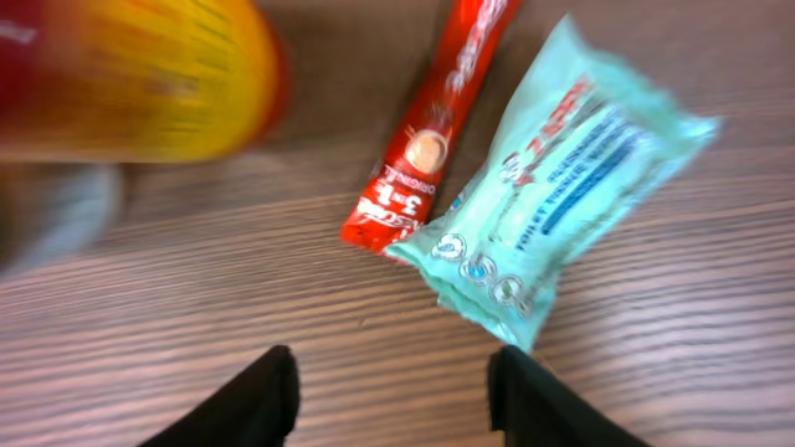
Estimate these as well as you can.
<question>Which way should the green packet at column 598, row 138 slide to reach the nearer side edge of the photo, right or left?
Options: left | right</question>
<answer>right</answer>
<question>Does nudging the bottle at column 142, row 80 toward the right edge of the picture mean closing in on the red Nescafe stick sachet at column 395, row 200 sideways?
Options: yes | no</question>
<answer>yes</answer>
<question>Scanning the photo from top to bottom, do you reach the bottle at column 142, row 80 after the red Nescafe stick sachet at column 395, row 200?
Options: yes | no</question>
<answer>no</answer>
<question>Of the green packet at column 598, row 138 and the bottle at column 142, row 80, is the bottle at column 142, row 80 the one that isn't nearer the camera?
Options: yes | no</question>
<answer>no</answer>
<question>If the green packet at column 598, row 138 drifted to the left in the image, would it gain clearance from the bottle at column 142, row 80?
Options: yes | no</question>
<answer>no</answer>
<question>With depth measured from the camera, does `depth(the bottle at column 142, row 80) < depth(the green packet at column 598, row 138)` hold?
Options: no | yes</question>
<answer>yes</answer>
